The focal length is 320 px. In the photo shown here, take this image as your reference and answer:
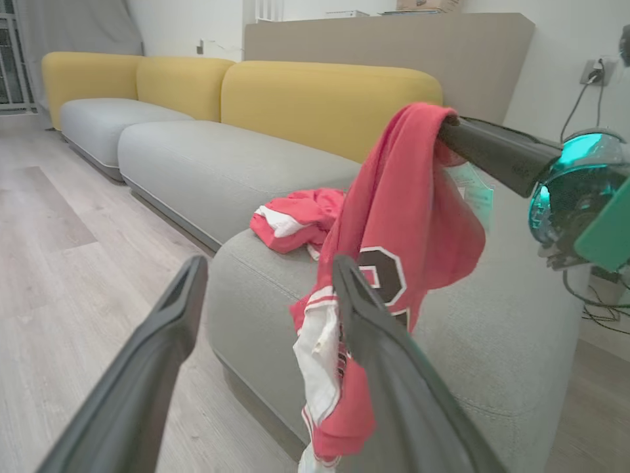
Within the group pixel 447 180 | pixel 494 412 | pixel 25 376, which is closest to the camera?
pixel 447 180

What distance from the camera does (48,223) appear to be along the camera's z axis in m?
1.209

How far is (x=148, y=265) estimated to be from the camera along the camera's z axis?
105.4cm

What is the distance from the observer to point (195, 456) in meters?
0.567

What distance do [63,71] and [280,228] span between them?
2.651 m

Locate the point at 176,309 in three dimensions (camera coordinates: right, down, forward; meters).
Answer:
(-0.037, 0.020, 0.083)

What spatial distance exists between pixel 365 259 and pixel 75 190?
1845mm

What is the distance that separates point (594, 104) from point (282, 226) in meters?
1.297

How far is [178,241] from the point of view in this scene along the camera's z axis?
1221 mm

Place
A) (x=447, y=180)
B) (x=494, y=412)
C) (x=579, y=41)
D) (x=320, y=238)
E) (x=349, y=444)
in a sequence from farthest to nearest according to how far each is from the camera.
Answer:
1. (x=579, y=41)
2. (x=320, y=238)
3. (x=494, y=412)
4. (x=349, y=444)
5. (x=447, y=180)

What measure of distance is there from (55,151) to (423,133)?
9.066ft

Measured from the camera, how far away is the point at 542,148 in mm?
176

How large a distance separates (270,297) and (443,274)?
311mm

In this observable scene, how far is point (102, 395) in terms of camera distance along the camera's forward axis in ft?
0.194

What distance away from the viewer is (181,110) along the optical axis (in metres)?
2.092

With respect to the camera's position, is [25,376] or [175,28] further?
[175,28]

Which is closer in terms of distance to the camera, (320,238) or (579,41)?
(320,238)

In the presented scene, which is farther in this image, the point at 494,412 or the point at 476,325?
the point at 476,325

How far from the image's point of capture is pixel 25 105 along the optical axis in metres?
2.669

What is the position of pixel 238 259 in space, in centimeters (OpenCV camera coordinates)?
(-13.8, 4.0, 56.6)

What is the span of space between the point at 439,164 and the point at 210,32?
8.502 ft

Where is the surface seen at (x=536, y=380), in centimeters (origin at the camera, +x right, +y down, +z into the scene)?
(26.2, 17.0, 40.5)

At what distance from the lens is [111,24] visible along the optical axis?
8.853 feet
